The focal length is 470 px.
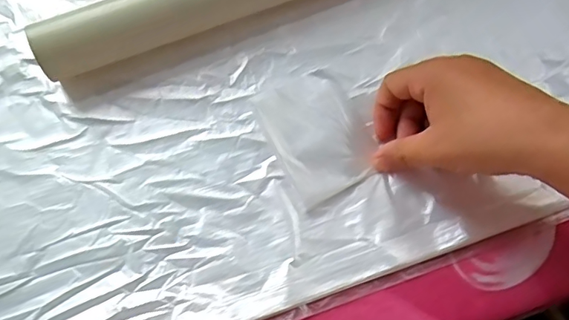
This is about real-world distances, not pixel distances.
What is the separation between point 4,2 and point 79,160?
13.6 centimetres

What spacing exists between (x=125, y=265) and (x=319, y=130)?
0.152 meters

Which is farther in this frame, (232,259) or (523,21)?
(523,21)

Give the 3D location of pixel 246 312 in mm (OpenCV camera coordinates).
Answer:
(-23, 94, 291)

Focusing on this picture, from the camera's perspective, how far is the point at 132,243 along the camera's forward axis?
30.4 cm

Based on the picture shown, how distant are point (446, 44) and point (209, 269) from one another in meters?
0.227

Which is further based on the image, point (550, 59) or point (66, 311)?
point (550, 59)

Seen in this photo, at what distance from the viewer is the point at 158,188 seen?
0.313m

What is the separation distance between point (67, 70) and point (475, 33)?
0.283 m

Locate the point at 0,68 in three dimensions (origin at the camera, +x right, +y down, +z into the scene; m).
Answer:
(-0.197, -0.063, 0.329)

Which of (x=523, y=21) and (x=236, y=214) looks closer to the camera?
(x=236, y=214)

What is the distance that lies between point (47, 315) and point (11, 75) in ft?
0.537

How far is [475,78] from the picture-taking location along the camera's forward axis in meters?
0.263

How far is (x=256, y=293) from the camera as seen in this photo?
294 millimetres

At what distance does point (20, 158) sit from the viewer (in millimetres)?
313

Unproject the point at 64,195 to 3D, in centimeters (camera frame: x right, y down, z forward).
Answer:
(-14.3, 2.3, 31.0)

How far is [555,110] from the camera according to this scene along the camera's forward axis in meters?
0.243

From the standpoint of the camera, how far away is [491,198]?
31.7cm

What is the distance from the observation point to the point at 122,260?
0.301m

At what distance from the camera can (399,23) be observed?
0.348 metres

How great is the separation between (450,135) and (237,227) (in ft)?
0.470
